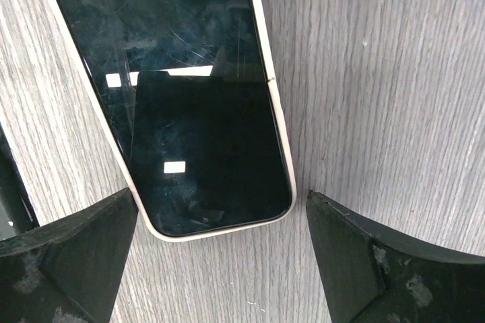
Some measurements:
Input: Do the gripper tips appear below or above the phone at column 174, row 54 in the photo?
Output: Below.
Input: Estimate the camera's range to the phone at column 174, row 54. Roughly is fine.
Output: 11 cm.
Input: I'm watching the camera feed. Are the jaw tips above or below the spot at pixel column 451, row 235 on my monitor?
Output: Above.
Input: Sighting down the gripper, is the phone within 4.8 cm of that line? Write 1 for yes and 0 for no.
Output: 0
